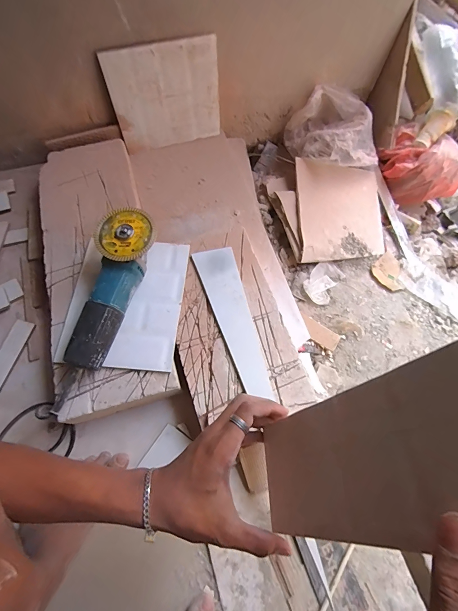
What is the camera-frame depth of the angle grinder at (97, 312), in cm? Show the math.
Edges: (112, 211), (57, 413)
Physical span parallel to the image plane ≈ 34.2 cm
Span in pixels = √((112 - 57)² + (413 - 211)²) = 209 px
Focal length ≈ 310 px
Distance from the camera = focal length · physical span / span in pixels = 310 · 34.2 / 209 = 50.7 cm
